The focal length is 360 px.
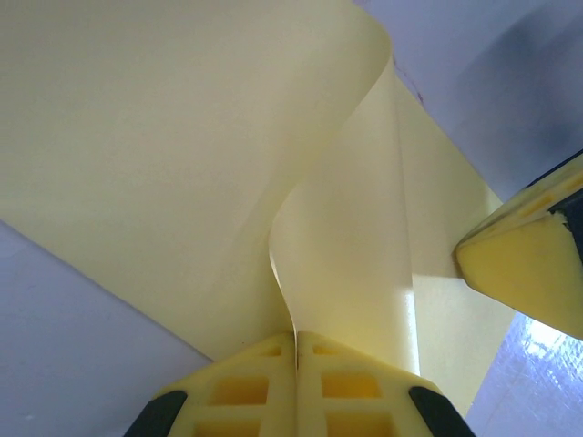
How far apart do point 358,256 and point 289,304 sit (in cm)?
2.5

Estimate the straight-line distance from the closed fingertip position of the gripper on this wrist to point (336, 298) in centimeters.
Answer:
1.8

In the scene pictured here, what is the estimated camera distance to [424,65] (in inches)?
4.66

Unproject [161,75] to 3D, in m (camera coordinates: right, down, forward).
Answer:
(-0.032, -0.035, 0.086)

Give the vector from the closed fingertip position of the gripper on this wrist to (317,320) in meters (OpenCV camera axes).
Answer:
(0.005, -0.006, 0.006)

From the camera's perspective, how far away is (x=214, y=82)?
0.091m

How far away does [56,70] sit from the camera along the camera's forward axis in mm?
78

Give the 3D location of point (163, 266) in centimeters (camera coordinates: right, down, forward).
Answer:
(-3.1, 1.2, 8.6)

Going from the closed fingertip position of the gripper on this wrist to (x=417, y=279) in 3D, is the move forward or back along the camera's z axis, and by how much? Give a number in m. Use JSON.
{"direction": "forward", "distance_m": 0.023}

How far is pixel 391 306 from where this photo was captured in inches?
4.32

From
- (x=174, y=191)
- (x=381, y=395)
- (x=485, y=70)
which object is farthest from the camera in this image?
(x=485, y=70)

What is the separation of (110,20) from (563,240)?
120 millimetres

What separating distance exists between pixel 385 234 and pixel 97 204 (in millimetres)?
79

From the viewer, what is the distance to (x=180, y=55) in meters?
0.088

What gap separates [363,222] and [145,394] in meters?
0.073

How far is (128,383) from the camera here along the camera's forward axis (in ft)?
0.271

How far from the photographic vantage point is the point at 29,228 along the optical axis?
75 millimetres

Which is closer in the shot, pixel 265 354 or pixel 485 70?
pixel 265 354

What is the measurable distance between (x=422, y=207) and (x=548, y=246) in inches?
1.45

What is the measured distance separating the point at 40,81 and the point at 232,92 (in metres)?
0.042

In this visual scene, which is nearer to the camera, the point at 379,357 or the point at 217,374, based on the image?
the point at 217,374

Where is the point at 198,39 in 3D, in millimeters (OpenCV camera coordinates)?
(-24, -45, 90)

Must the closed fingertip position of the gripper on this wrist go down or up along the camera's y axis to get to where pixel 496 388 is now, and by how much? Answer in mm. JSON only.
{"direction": "down", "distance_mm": 27}

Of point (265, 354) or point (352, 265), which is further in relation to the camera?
point (352, 265)

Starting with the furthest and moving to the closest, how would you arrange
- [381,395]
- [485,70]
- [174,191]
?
[485,70]
[174,191]
[381,395]

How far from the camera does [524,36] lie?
139mm

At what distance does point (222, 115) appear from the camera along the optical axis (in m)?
0.092
